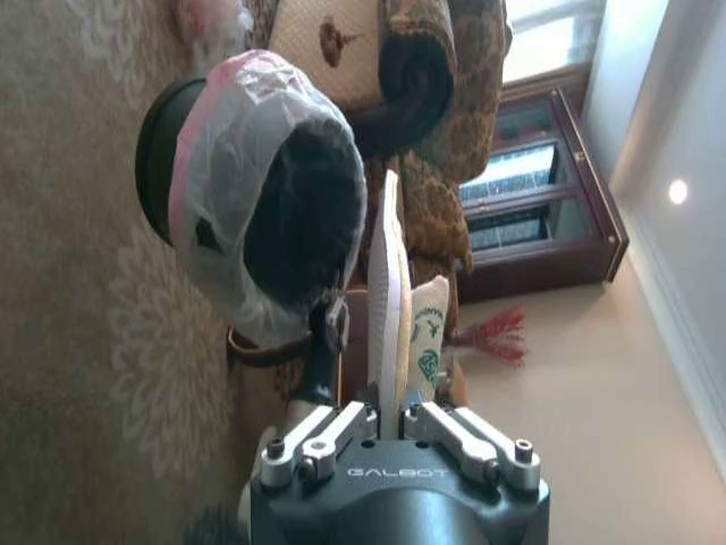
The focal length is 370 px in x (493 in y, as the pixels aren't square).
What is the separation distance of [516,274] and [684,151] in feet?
4.320

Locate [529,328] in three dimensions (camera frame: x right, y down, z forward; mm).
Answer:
(1362, 326, 3071)

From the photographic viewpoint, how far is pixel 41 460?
49.3 cm

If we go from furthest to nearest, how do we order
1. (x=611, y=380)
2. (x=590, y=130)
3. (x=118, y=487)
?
(x=590, y=130) → (x=611, y=380) → (x=118, y=487)

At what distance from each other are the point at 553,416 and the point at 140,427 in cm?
281.0

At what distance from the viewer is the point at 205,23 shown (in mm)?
831

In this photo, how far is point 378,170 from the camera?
4.042 ft

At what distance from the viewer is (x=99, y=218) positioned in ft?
2.021

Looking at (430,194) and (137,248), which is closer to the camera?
(137,248)

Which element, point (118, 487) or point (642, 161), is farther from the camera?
point (642, 161)

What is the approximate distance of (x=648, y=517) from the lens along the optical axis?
2342 millimetres

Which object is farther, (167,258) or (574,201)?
(574,201)

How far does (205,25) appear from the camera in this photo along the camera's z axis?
0.833 meters

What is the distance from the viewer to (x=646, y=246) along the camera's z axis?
3185 millimetres

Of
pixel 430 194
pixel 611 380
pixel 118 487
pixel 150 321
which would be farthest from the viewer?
pixel 611 380

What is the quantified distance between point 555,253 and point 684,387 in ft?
3.719

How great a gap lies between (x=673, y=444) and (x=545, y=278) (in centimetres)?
119.5

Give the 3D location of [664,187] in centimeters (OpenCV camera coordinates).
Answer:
(238.9, -53.3, 292.7)

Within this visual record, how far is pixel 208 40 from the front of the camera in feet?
2.819

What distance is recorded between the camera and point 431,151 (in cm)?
183.9

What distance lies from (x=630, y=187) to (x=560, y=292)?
103.5 centimetres

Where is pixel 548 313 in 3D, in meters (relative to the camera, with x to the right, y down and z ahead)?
(1.544, 0.237, 3.108)

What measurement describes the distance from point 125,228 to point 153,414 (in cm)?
26.5
